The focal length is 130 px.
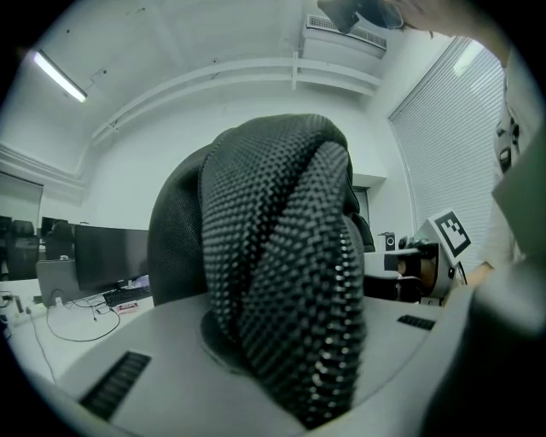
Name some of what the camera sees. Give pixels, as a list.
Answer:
- backpack (281, 257)

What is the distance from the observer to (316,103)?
3.873 feet

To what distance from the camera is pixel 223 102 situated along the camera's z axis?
1.216m

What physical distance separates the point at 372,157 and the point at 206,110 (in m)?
1.976

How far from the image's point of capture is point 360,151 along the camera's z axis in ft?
3.541

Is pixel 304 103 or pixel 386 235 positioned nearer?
pixel 386 235

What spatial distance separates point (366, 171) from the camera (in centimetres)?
104.6

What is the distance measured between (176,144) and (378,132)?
7.341ft

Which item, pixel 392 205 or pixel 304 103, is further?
pixel 304 103

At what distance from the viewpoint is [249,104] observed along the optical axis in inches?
47.14

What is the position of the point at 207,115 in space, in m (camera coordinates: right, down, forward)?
(-0.799, -1.210, 1.192)

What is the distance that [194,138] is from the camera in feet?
3.764

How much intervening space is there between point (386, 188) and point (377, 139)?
54.9 centimetres

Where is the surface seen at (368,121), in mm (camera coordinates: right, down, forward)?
(1104, -1136, 1116)

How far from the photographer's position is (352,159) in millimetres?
1069

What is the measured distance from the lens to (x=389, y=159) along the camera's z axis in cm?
92.0

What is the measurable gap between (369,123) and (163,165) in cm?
240.8

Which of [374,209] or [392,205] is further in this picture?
[374,209]
